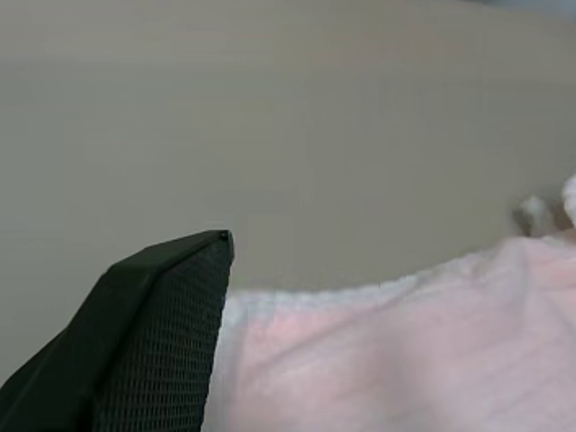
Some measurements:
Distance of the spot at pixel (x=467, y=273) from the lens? I'd estimate 262 mm.
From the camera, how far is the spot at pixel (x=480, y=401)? 206 mm, roughly.
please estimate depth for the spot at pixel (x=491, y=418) Its depth is about 201 mm.
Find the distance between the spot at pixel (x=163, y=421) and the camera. Looks like 78 mm.
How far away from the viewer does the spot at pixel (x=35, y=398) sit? Looks like 64 mm.
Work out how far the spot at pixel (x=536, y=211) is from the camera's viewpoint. The camera is 318 mm from the spot at pixel (x=536, y=211).
